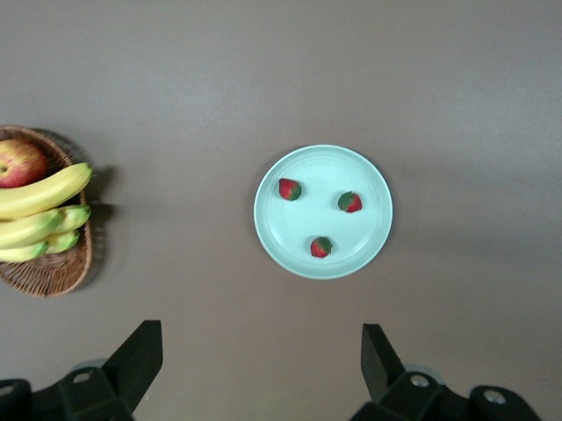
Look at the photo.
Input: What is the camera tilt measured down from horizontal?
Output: 76 degrees.
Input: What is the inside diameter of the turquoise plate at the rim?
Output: 19 cm.
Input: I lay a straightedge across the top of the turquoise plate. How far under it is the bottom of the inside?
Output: 2 cm.
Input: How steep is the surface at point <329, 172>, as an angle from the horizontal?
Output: 4 degrees.
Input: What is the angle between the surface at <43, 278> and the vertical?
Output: 61 degrees.
